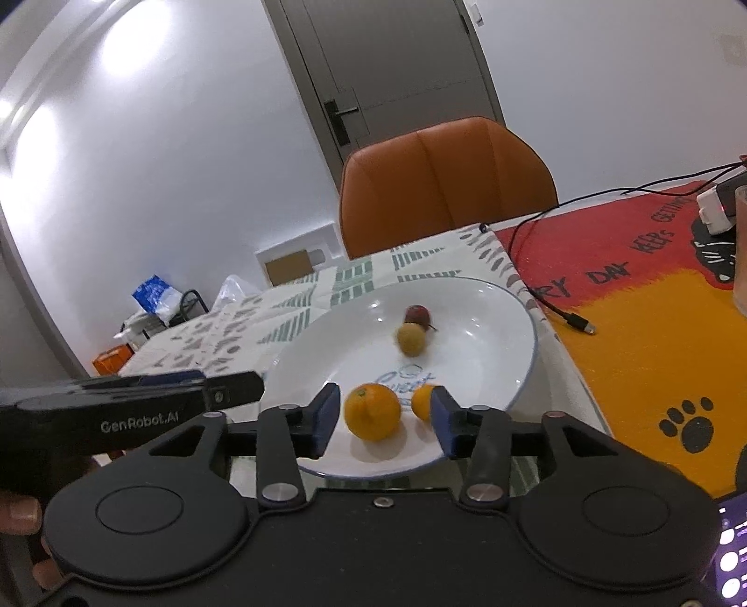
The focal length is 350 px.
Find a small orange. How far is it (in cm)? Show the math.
Location: (421, 397)
Edges: (418, 418), (424, 384)
Apparent size = √((424 − 418)² + (418 − 384)²) = 35 px
Actual size ≈ 2.2 cm
Distance = focal length × actual size ÷ apparent size = 350 × 2.2 ÷ 35 = 22.0 cm
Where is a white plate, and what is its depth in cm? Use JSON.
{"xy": [481, 353], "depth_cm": 25.1}
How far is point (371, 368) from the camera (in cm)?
29.1
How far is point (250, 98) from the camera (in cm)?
138.9
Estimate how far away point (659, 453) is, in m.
0.141
